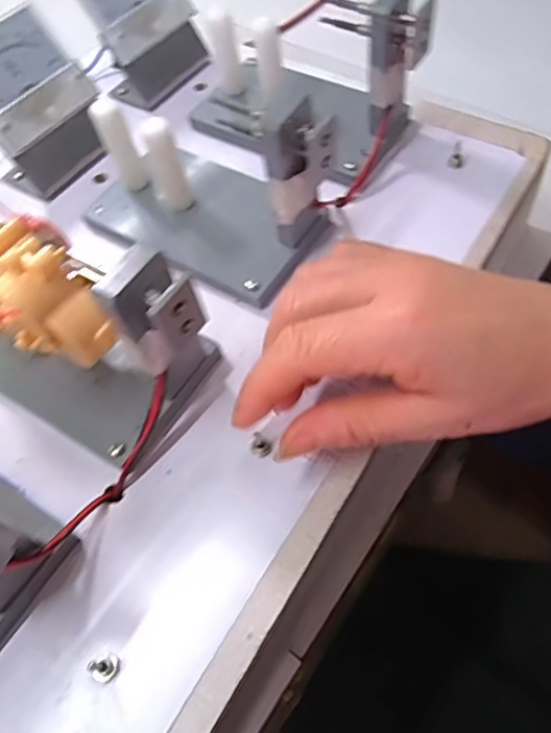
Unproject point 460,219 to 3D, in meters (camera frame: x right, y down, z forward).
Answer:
(0.102, -0.080, 0.308)

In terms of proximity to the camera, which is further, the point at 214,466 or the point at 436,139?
the point at 436,139

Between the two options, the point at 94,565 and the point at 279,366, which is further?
the point at 94,565

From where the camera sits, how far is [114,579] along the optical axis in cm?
23.4

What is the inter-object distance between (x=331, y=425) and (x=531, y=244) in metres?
0.249

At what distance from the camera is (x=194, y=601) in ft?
0.746

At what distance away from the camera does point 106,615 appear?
0.747ft

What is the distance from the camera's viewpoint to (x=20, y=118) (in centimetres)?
32.0

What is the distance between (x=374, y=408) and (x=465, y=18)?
49.1 cm

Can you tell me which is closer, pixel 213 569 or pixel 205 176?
pixel 213 569

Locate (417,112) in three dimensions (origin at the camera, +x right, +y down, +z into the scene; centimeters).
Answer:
(8.9, -15.8, 35.0)

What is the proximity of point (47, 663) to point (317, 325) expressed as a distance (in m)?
0.156

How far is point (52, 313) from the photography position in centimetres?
21.6

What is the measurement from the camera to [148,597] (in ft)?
0.752

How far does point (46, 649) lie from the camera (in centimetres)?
22.4

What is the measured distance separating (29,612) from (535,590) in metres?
0.392

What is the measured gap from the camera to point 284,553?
231 millimetres

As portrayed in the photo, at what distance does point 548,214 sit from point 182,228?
0.831ft

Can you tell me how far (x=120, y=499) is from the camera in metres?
0.249

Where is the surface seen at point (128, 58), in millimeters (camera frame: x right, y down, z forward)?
(-89, -189, 358)

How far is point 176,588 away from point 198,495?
0.036 m

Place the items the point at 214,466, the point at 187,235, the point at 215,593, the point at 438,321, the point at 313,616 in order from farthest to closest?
1. the point at 187,235
2. the point at 313,616
3. the point at 214,466
4. the point at 215,593
5. the point at 438,321

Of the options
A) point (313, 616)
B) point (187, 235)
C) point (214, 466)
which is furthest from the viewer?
point (187, 235)
